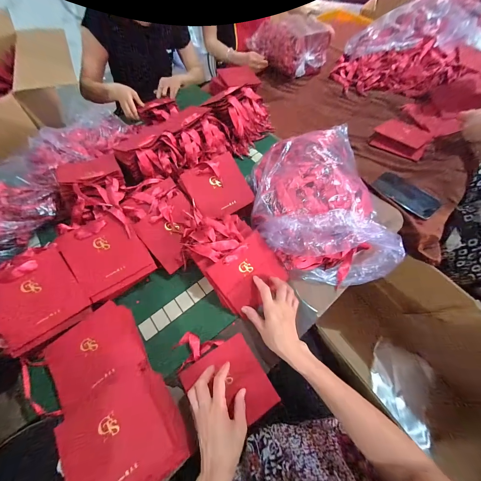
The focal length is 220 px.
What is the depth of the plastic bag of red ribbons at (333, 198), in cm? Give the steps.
Edges: (282, 139), (353, 284)
Physical size ≈ 38.7 cm
Apparent size = sqrt((353 - 282)^2 + (284 - 139)^2) = 161 px
Depth = focal length * physical size / apparent size = 220 * 38.7 / 161 = 52.9 cm
